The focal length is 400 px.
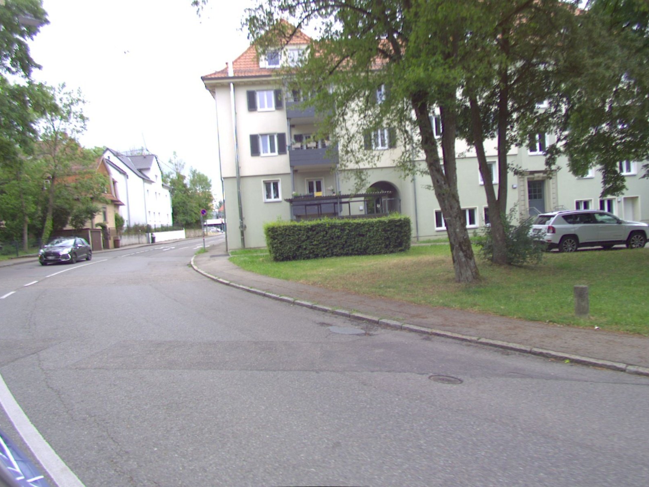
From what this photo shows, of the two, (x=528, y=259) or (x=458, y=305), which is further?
(x=528, y=259)

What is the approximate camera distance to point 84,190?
120 feet

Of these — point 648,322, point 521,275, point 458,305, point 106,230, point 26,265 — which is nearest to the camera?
point 648,322

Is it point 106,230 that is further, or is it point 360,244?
point 106,230

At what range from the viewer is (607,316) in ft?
21.7

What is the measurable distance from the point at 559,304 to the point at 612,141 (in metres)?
9.90

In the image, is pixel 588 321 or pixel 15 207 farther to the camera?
pixel 15 207

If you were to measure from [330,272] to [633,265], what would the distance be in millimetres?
9002

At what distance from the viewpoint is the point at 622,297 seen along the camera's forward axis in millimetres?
7747

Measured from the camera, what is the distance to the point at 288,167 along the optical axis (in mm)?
26944

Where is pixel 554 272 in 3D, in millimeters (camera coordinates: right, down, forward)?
(6497, 803, 11470)

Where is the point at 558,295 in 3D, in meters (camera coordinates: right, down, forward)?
(4.96, 1.06, 8.60)

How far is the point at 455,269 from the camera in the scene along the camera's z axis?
1263 cm

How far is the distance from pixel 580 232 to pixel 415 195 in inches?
444

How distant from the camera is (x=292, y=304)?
9.73m

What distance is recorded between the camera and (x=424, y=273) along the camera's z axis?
487 inches

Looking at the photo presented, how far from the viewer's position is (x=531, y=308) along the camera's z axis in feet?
24.7

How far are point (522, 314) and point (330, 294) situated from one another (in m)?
4.64

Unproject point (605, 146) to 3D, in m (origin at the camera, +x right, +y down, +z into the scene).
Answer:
(10.19, -3.42, 14.71)

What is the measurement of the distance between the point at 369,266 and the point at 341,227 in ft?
10.5

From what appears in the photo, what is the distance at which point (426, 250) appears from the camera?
19.5 metres

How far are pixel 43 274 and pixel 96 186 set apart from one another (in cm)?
1925

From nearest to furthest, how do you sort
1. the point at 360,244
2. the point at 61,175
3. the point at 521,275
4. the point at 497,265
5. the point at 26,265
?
1. the point at 521,275
2. the point at 497,265
3. the point at 360,244
4. the point at 26,265
5. the point at 61,175
